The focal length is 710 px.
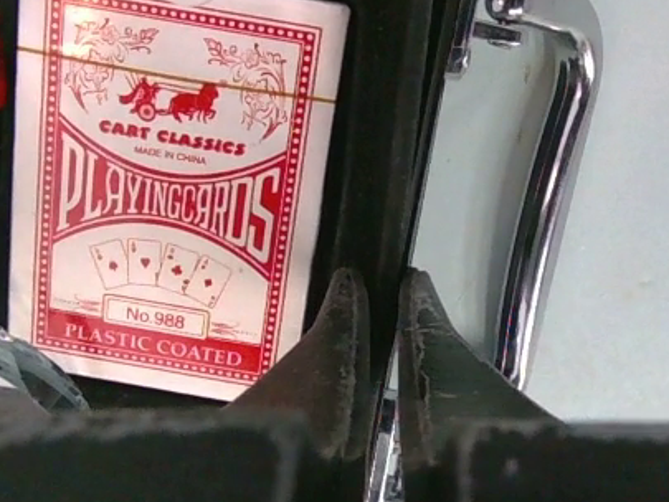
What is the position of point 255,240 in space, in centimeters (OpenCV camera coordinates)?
(-1.6, -0.3, 15.2)

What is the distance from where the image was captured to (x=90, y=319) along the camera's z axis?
0.534 ft

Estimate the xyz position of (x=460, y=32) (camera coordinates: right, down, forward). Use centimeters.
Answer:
(2.4, -4.1, 12.9)

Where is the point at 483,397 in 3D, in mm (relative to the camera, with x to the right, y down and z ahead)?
(17, 17, 81)

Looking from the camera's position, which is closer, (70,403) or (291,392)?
(291,392)

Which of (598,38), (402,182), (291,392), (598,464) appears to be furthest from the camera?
(598,38)

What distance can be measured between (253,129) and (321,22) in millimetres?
26

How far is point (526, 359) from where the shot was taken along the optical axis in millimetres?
174

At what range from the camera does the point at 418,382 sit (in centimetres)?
8.8

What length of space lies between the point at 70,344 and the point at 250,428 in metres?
0.142

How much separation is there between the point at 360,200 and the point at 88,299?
0.211ft

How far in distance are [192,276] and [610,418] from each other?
113 millimetres

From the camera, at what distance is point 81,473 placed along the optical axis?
3.4 cm

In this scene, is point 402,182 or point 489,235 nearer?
point 402,182

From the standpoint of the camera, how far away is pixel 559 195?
6.36 inches

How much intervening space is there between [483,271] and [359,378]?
9.2 centimetres

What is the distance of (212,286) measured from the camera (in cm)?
15.7

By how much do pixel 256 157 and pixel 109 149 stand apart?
3.1cm

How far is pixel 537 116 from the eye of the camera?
6.29 inches

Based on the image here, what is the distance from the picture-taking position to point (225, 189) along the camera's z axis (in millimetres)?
150

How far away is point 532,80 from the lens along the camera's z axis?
15.7cm

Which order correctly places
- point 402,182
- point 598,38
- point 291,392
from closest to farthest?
1. point 291,392
2. point 402,182
3. point 598,38

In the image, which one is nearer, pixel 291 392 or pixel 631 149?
pixel 291 392
